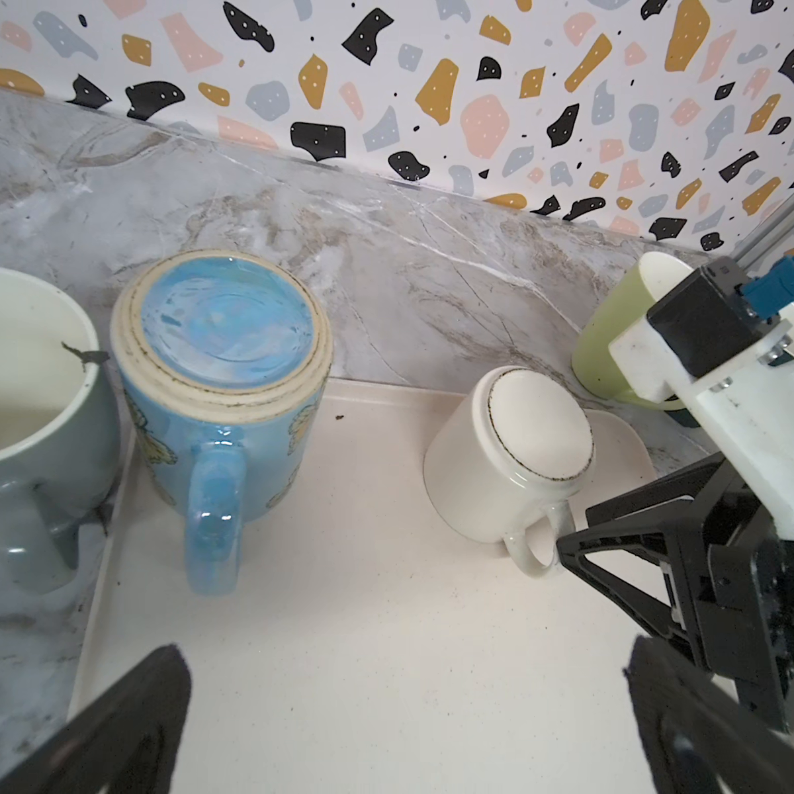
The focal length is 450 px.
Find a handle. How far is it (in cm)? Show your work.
Pixel: (215, 503)
Endpoints: (208, 595), (219, 441)
Span in pixels = sqrt((219 - 208)^2 + (595 - 441)^2) = 154 px
Actual span ≈ 6.0 cm
Depth = focal length * actual span / span in pixels = 450 * 6.0 / 154 = 17.5 cm
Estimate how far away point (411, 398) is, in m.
0.33
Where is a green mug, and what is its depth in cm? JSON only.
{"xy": [660, 271], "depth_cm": 36.6}
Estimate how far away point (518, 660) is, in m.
0.27
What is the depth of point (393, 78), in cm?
42.1
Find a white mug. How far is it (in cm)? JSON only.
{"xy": [510, 450], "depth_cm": 23.6}
